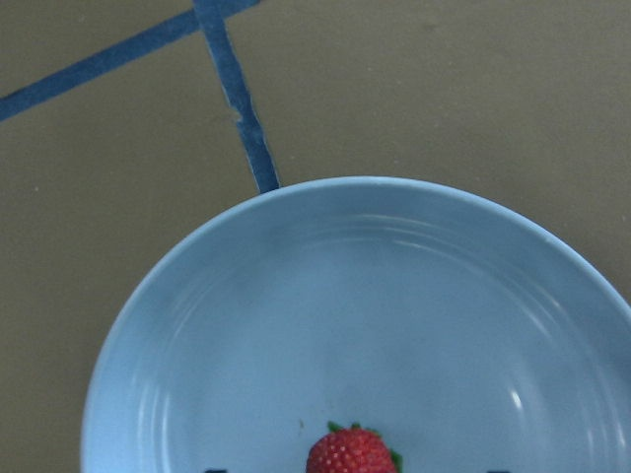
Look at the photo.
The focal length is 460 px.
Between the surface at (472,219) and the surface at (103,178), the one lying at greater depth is the surface at (103,178).
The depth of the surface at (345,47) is 178 mm.
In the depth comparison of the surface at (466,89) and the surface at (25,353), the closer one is the surface at (466,89).
